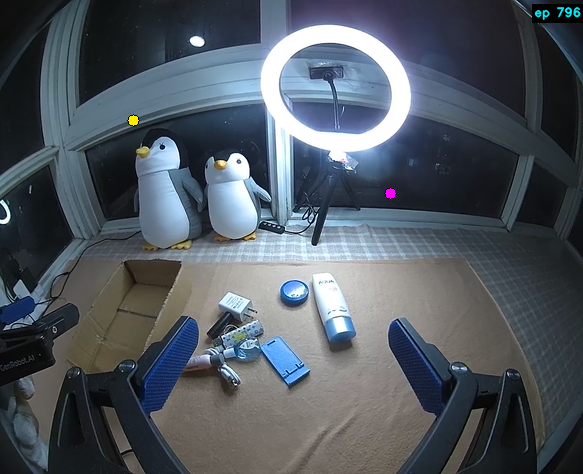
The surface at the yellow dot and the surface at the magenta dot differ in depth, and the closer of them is the surface at the yellow dot.
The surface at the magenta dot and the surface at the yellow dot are 0.732 meters apart.
